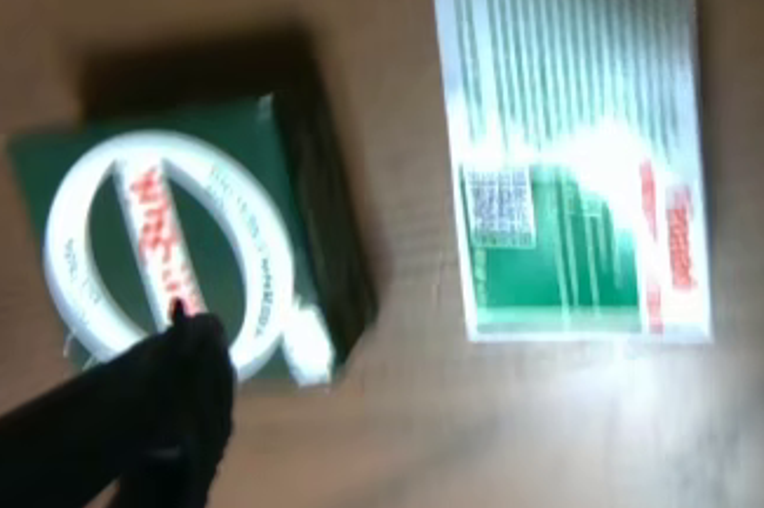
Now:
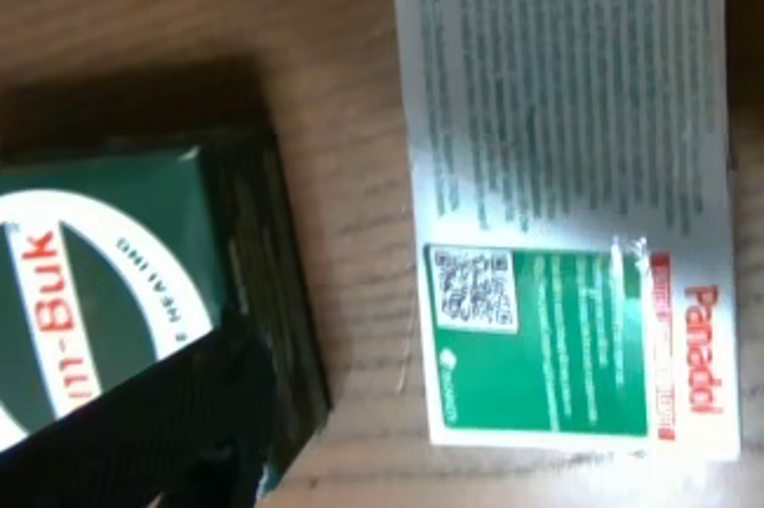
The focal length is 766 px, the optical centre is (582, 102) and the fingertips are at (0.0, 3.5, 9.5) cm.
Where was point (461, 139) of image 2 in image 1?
[487, 79]
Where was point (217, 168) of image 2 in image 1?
[284, 114]
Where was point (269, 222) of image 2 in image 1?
[324, 164]
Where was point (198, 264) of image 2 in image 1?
[276, 189]
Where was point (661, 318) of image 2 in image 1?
[648, 219]
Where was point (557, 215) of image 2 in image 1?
[564, 135]
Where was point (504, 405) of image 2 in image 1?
[524, 298]
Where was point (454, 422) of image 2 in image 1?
[487, 312]
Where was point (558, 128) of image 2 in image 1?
[564, 67]
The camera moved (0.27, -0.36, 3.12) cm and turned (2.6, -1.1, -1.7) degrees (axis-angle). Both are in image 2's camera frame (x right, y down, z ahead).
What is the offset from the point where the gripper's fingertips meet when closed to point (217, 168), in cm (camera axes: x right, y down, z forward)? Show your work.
Same point in image 1: (284, 114)
Lens distortion: small
With the camera's turn undone = (284, 114) rotated by (-2.6, 1.1, 1.7) degrees = (300, 140)
Parallax in x = 300 − 217 = 83 px
Pixels from centre = 300 − 582 = -282 px
Depth = (focal length × move right − pixels from centre × move ahead) / parallax = (766 × 0.27 − (-282) × 3.12) / 83 = (206.82 − (-879.84)) / 83 = 1086.66 / 83 = 13.1 cm
Right of the camera = (x − centre x) × depth / focal length = (217 − 582) × 13.1 / 766 = -6.2 cm
Down from the camera = (y − centre y) × depth / focal length = (168 − 102) × 13.1 / 766 = 1.1 cm
Offset = (right, down, depth) − fingertips = (-6.2, 1.1, 13.1) − (0.0, 3.5, 9.5) = (-6.2, -2.4, 3.6) cm
Between the fingers? no
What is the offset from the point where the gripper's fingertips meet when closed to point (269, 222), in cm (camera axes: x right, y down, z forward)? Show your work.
Same point in image 1: (324, 164)
Lens distortion: small
With the camera's turn undone = (324, 164) rotated by (-2.6, 1.1, 1.7) degrees = (337, 191)
Parallax in x = 337 − 269 = 68 px
Pixels from centre = 337 − 582 = -245 px
Depth = (focal length × move right − pixels from centre × move ahead) / parallax = (766 × 0.27 − (-245) × 3.12) / 68 = (206.82 − (-764.4)) / 68 = 971.22 / 68 = 14.3 cm
Right of the camera = (x − centre x) × depth / focal length = (269 − 582) × 14.3 / 766 = -5.8 cm
Down from the camera = (y − centre y) × depth / focal length = (222 − 102) × 14.3 / 766 = 2.2 cm
Offset = (right, down, depth) − fingertips = (-5.8, 2.2, 14.3) − (0.0, 3.5, 9.5) = (-5.8, -1.3, 4.8) cm
Between the fingers? no
